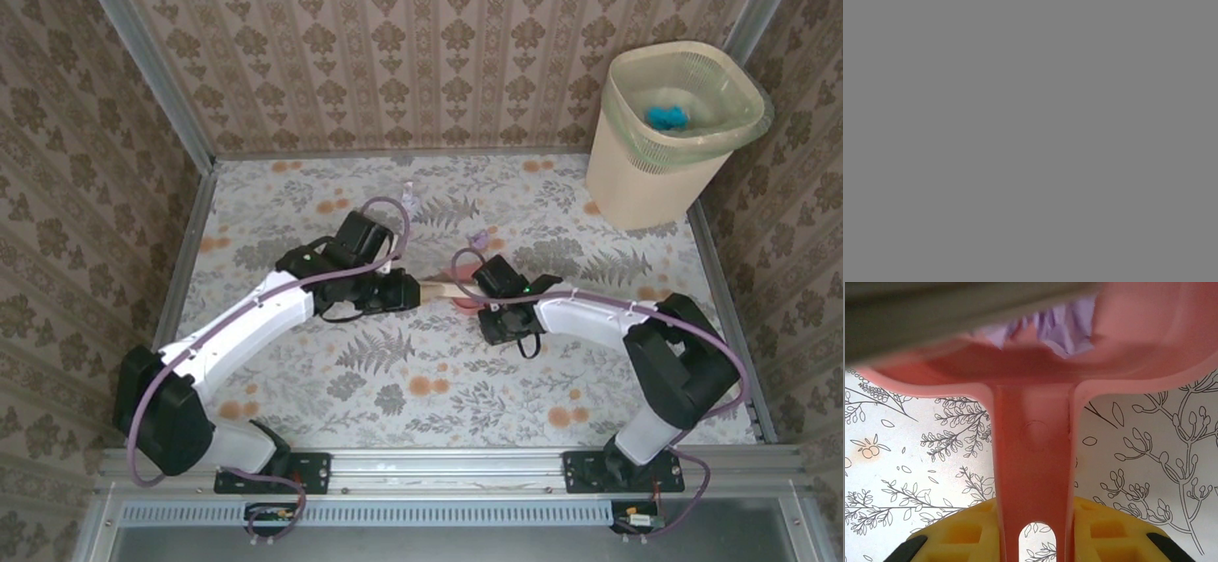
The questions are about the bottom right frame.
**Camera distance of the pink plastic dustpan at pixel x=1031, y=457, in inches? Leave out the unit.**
2.8

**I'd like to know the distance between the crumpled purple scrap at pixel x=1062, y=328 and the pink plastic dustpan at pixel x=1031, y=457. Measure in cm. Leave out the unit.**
5.8

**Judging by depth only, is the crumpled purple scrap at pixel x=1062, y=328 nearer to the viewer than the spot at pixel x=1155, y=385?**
no

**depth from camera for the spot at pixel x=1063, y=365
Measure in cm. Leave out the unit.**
9.8

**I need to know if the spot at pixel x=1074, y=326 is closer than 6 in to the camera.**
yes

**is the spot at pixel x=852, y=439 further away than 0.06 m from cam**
yes

